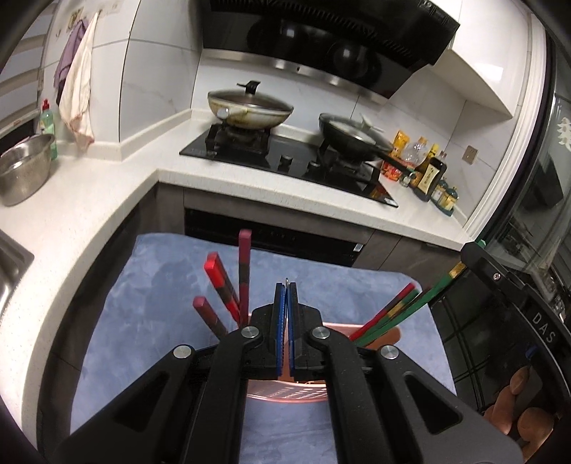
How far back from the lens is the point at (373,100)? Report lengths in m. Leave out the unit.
0.862
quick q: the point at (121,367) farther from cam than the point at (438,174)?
no
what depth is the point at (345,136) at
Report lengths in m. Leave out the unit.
0.692
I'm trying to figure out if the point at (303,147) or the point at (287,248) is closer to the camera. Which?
point at (287,248)
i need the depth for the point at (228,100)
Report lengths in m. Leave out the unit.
0.605
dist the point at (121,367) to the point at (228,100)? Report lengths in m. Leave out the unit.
0.743
